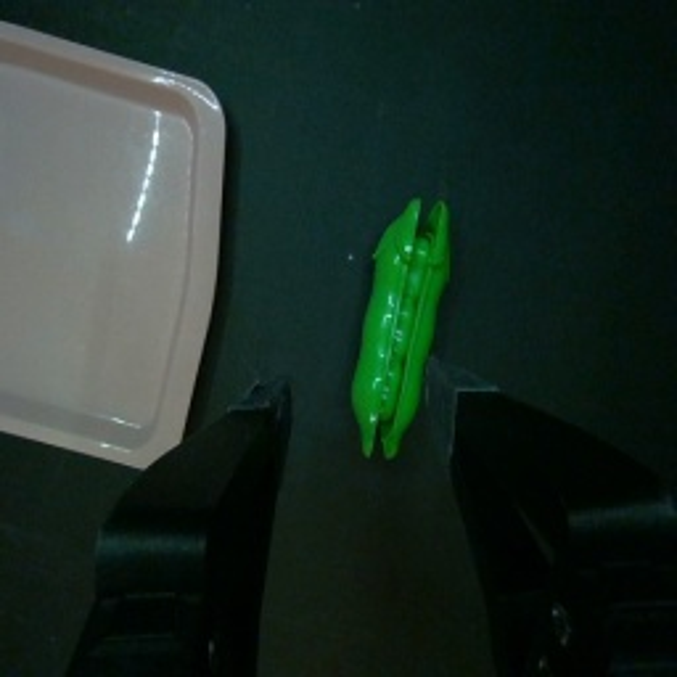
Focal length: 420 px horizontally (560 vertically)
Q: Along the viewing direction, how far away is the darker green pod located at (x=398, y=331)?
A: Around 180 mm.
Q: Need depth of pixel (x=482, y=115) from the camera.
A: Around 195 mm.
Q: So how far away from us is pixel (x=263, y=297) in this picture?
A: Around 205 mm.
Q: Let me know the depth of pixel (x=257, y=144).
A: Around 203 mm.
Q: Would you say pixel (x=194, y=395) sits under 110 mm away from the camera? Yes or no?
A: No.
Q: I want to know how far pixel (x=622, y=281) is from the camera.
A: Around 192 mm.
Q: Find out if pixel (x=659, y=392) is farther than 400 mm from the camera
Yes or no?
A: No.
